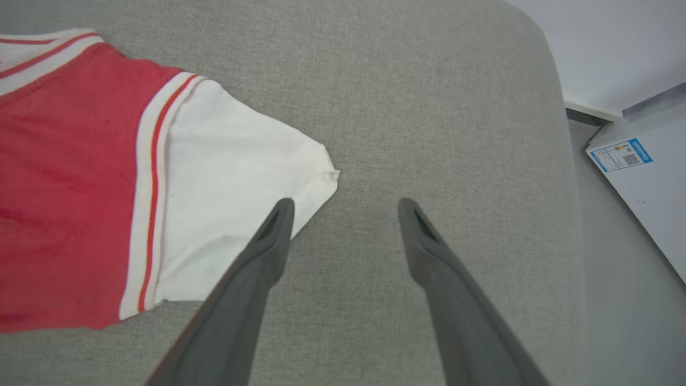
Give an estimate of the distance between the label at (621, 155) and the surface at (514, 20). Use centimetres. roughly 62.6 cm
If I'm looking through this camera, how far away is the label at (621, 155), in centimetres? roughly 64.3 cm
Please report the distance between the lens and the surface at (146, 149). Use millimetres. roughly 162 mm
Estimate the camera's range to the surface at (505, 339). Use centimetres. roughly 5.6 cm
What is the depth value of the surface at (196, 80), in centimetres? roughly 17.8 cm
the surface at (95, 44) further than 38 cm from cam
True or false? false
